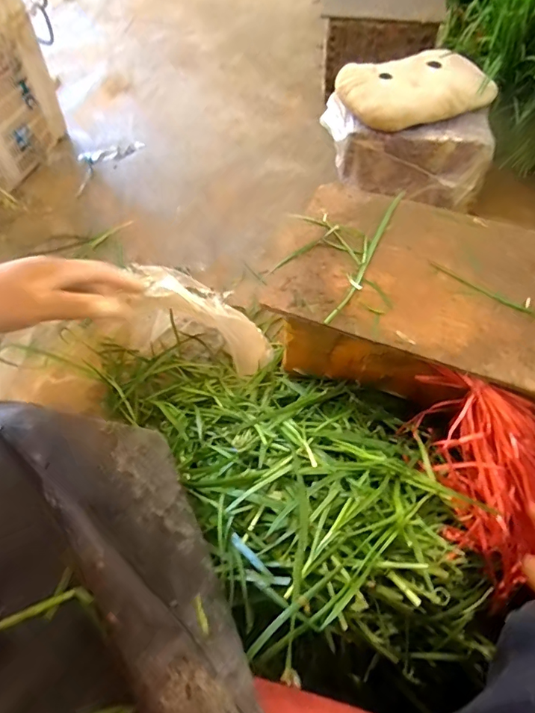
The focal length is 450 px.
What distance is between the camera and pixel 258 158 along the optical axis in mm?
1437

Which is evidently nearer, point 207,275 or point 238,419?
point 238,419

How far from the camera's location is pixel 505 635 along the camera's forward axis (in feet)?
1.313

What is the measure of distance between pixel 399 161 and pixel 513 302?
608 millimetres

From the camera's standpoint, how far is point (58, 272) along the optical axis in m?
0.359

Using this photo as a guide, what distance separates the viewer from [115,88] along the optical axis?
1.730 m

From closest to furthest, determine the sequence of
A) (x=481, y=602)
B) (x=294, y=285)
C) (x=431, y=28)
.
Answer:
(x=481, y=602), (x=294, y=285), (x=431, y=28)

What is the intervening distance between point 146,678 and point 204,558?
0.179 metres

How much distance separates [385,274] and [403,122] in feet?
1.830

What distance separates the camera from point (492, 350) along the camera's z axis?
64.7 cm

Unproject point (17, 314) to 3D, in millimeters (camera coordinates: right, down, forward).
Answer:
(-186, -31, 336)

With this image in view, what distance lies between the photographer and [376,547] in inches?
20.72

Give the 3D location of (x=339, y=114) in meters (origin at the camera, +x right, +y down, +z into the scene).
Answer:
(0.184, -0.617, 1.152)

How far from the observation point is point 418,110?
1.053 m

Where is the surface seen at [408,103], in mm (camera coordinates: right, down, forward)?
(326, -585, 1044)

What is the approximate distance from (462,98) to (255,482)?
1046 millimetres

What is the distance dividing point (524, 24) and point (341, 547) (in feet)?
4.264

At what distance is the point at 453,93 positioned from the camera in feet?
3.471

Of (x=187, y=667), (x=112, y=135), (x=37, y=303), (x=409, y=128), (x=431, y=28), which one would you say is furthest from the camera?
(x=112, y=135)

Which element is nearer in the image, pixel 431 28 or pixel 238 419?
pixel 238 419

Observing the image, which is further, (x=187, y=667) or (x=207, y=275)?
(x=207, y=275)

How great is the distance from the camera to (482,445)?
624 mm

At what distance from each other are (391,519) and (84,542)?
0.357 m
